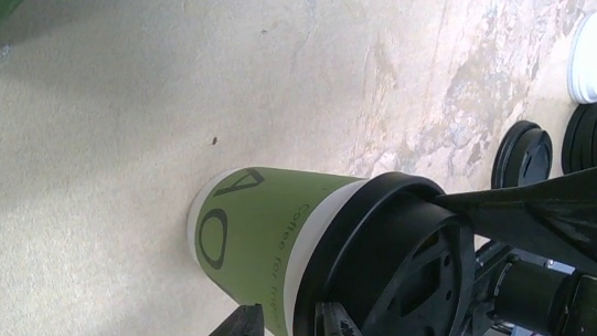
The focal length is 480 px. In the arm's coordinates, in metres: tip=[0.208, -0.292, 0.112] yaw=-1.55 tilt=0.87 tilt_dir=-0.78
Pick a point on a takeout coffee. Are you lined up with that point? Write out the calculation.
Takeout coffee: pixel (266, 239)
Going straight down, the gripper lands at: (152, 237)
Gap right in the image ≈ 0.014 m
Gap up in the image ≈ 0.014 m
Image right, in the arm's axes = (cos(yaw), sin(yaw)) = (cos(-1.55), sin(-1.55)) = (0.021, -1.000)
Image up, in the arm's axes = (-sin(yaw), cos(yaw)) = (1.000, 0.021)
Move = gap right × image right + gap up × image up = 0.014 × (0.021, -1.000) + 0.014 × (1.000, 0.021) = (0.014, -0.014) m
Target = tip + move = (0.208, -0.292) + (0.014, -0.014) = (0.222, -0.306) m
Length of the move = √(0.014² + (-0.014)²) = 0.01980 m
Lined up (within 0.02 m)? 0.01980 < 0.02, so yes
